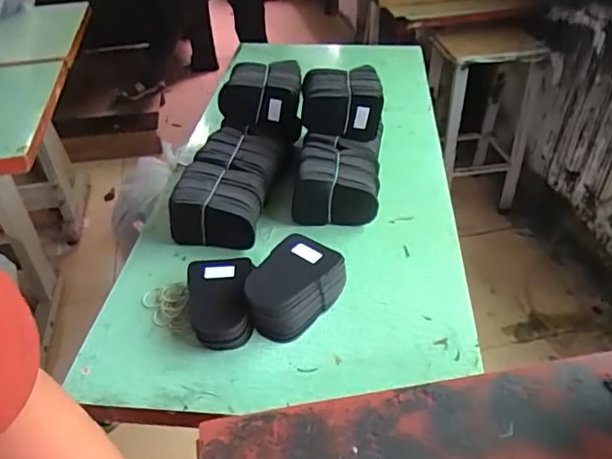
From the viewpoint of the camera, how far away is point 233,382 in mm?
656

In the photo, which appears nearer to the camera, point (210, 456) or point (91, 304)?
point (210, 456)

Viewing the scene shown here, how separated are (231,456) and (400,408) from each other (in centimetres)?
17.4

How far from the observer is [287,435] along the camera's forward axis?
0.515 meters

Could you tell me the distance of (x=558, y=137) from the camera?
6.155ft

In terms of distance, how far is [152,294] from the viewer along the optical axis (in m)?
0.763

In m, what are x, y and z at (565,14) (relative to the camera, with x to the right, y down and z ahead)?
(0.813, -0.675, 1.650)

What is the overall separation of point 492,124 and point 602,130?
479 millimetres

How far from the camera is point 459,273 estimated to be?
80.5cm

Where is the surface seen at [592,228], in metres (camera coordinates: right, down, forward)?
(0.954, -0.005, 1.748)

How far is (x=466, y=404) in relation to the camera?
1.768ft

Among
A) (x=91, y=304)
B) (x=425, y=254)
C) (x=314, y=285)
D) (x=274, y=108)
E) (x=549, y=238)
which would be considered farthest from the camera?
(x=549, y=238)

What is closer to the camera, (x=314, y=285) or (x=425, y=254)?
(x=314, y=285)

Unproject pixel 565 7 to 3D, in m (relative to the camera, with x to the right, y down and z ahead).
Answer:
(0.808, -0.691, 1.634)

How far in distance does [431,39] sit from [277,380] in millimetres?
1440

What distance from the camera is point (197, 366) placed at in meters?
0.672

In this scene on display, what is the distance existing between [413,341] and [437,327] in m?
0.043

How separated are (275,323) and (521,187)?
1556mm

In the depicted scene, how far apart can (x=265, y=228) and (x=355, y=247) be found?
5.99 inches

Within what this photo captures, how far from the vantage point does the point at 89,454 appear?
0.369m

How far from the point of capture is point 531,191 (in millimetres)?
1943

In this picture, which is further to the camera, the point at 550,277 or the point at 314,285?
the point at 550,277

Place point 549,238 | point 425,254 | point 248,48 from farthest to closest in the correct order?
point 549,238 → point 248,48 → point 425,254
